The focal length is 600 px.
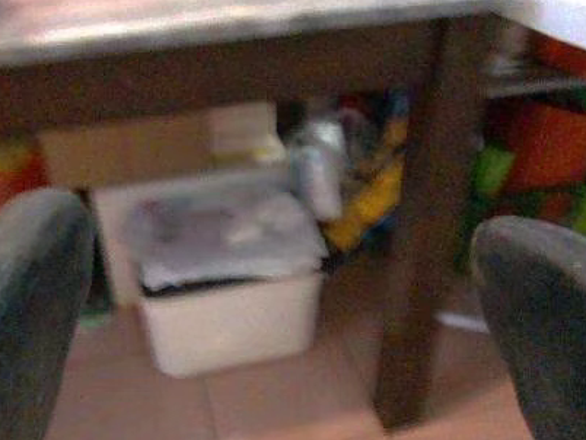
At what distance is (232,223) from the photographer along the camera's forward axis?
3.249ft

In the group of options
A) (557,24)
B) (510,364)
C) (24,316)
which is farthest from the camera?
(557,24)

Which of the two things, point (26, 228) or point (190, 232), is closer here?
point (26, 228)

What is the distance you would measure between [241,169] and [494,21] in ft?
1.929

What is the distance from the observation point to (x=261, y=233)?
97.5 cm

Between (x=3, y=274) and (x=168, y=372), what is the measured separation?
1.042 meters

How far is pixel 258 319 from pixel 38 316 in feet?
3.156

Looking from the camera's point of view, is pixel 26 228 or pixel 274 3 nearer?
pixel 26 228

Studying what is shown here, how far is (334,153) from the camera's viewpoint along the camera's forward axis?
1.116 metres

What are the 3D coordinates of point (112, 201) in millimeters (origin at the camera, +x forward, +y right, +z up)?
(1034, -319, 33)

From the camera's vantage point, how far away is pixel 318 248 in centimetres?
96.9

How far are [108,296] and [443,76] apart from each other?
33.14 inches

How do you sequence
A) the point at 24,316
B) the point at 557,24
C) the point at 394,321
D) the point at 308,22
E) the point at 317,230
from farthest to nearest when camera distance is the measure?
the point at 317,230 > the point at 394,321 > the point at 557,24 > the point at 308,22 > the point at 24,316

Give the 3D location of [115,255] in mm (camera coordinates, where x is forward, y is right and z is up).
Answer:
(1105, -335, -67)

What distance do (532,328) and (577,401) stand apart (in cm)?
1.2

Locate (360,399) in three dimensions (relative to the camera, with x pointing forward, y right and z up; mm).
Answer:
(1036, 114, -305)

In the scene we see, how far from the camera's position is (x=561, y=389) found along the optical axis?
82 mm

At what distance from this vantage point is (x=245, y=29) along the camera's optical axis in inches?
19.69

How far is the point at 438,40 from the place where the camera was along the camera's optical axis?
599 millimetres

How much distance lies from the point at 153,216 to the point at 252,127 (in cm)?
26.4

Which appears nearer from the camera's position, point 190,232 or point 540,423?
point 540,423

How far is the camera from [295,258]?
95.4 cm

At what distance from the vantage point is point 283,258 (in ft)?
3.116
